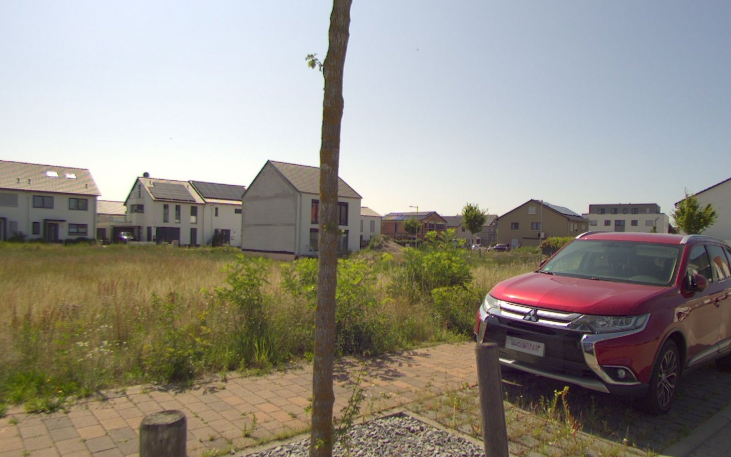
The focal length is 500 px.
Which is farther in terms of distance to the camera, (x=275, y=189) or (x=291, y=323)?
(x=275, y=189)

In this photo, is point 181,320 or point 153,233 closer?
point 181,320

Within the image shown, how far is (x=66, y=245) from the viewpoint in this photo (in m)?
47.2

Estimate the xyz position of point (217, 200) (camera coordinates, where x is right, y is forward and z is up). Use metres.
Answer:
(-20.32, 69.15, 3.58)

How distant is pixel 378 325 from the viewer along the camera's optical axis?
278 inches

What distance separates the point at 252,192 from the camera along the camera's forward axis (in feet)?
184

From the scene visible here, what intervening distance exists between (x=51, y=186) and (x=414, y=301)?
60903 mm

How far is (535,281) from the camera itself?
5030 mm

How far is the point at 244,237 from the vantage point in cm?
5727

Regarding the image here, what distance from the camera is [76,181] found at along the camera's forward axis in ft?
200

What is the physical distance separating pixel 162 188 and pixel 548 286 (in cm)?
6859

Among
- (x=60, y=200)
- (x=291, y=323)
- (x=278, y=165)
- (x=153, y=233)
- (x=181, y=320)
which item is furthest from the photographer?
(x=153, y=233)

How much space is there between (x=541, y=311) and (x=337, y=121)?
283 cm

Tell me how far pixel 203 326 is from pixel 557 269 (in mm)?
4219

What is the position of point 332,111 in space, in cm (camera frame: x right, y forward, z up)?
(-16, 257, 57)

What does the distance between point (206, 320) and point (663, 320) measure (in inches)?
187

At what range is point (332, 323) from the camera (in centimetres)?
640

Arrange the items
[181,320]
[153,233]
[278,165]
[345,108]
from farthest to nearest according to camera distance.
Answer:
[153,233] > [278,165] > [181,320] > [345,108]

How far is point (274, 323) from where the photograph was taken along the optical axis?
619 cm

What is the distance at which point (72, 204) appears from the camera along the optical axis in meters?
58.8

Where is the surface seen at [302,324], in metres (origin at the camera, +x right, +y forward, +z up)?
(-0.81, 6.42, -1.20)

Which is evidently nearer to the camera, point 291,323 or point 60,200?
point 291,323

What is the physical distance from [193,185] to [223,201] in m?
5.66
